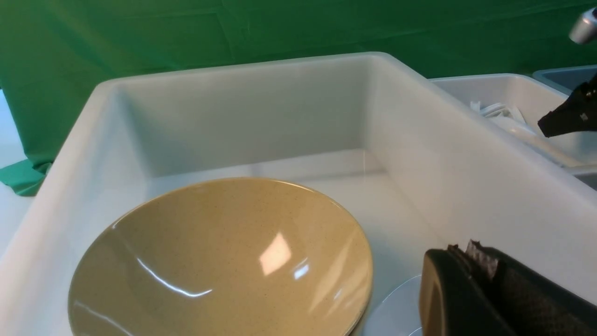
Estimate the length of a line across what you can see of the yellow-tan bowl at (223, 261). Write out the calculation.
True size ≈ 22.8 cm
Opposite edges: (83, 256), (371, 256)
Size in pixels = 371 - 83 = 288 px
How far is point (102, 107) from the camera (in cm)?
49.5
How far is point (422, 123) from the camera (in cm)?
49.2
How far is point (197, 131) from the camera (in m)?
0.59
